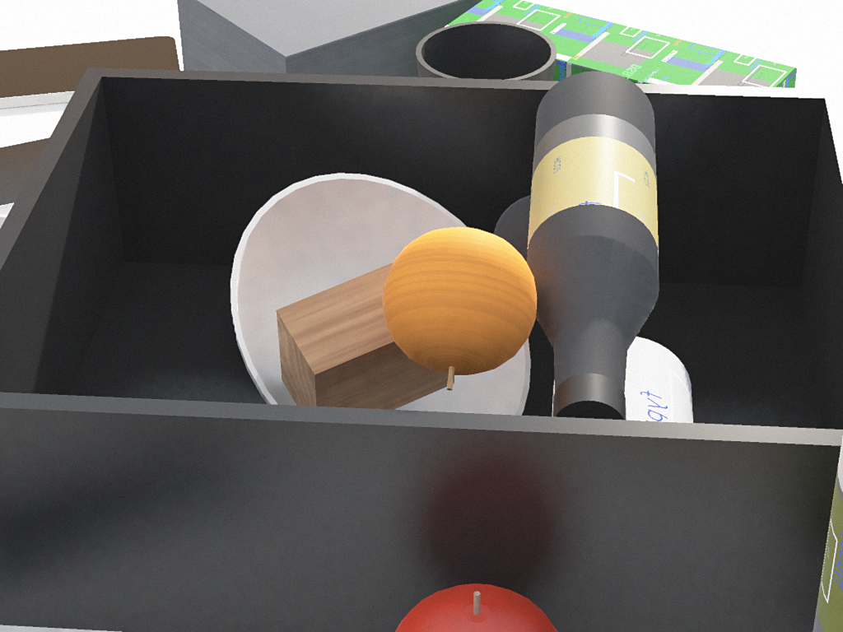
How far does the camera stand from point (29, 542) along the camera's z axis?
75.6 cm

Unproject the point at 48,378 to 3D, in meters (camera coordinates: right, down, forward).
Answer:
(-0.183, 0.030, 0.881)

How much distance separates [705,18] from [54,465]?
71.3 centimetres

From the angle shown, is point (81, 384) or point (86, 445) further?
point (81, 384)

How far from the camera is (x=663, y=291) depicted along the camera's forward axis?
990mm

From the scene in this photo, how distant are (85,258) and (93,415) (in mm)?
240

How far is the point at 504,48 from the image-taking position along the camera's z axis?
103.1 centimetres

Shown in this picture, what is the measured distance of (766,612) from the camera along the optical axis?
741mm

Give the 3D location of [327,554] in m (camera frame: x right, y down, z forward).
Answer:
(-0.039, 0.099, 0.745)

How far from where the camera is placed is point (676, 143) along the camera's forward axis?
949 millimetres

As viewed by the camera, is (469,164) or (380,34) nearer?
(469,164)

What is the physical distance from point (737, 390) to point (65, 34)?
601 millimetres

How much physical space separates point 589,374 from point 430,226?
20.0 cm

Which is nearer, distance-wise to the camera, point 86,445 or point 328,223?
point 86,445

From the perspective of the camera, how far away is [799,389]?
0.914m

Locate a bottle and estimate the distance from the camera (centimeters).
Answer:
(593,235), 78.9 centimeters

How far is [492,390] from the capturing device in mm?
898

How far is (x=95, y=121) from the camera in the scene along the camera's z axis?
3.114ft
